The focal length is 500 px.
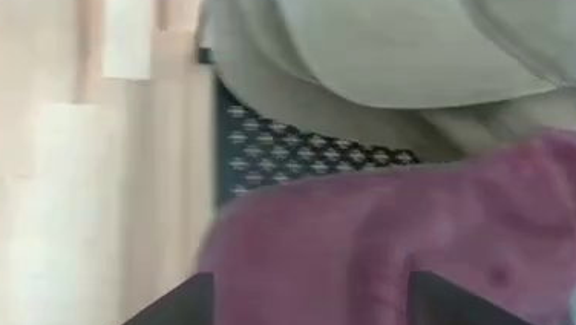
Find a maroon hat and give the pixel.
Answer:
(396, 310)

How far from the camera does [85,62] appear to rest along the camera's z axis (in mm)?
428

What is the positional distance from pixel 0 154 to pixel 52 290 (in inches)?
4.57

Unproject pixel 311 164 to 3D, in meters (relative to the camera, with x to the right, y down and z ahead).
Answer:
(0.014, 0.002, 0.294)

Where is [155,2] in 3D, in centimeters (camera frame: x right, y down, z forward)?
(-12.2, -14.7, 46.6)

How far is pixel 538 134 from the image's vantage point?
265mm

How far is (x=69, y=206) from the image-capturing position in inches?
15.14

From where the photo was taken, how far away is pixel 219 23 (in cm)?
27.3

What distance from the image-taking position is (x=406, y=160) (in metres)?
0.31

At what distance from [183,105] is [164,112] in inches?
0.70

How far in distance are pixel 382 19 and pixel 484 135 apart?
0.09 metres

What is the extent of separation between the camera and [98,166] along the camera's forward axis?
401 millimetres

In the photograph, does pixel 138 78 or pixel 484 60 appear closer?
pixel 484 60

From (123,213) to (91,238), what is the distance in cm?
3.1

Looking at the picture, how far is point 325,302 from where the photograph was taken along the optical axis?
215mm

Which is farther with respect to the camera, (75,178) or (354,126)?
(75,178)

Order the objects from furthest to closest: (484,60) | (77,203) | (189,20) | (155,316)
(189,20), (77,203), (484,60), (155,316)

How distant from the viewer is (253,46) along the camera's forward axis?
0.891 feet
